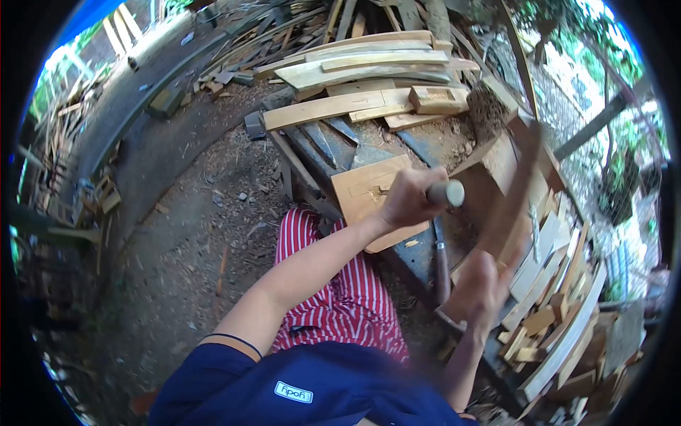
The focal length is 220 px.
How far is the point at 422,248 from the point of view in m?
0.48

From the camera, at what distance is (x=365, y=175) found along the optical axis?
0.47 meters

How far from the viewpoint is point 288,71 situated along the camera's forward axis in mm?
484

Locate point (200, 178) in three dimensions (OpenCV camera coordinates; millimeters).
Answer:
(-879, -218, 1133)

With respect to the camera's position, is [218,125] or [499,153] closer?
[499,153]

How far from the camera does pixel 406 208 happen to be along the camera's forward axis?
0.28 metres

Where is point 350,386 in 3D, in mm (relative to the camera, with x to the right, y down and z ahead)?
(9, 181, 176)

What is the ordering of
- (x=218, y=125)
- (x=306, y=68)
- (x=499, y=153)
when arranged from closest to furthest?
1. (x=499, y=153)
2. (x=306, y=68)
3. (x=218, y=125)

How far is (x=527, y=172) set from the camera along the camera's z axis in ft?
0.58

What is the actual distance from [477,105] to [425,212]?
46.2 cm

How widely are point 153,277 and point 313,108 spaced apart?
147.4 cm

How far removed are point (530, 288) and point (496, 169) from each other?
32.5 cm

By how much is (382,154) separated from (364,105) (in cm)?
15.2

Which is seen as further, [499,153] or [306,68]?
[306,68]

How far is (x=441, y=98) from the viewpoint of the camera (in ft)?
1.65

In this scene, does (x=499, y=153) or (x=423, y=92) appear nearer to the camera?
(x=499, y=153)

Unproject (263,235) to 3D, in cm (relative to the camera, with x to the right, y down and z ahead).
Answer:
(-42.1, 11.3, 110.4)

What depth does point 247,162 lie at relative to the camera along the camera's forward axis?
117.2cm

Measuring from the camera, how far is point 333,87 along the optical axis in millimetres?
551

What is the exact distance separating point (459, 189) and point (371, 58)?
0.46 m

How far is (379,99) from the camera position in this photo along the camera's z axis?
0.52 m

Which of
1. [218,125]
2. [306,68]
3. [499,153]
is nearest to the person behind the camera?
[499,153]

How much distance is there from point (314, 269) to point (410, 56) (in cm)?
61.1
